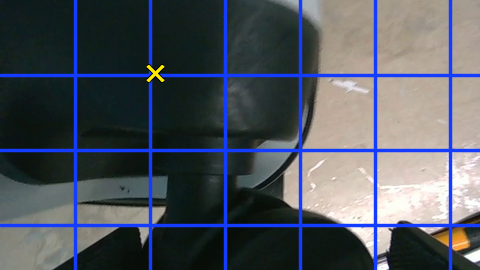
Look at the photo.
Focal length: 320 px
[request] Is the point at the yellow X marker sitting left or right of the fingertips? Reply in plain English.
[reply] Easy: left.
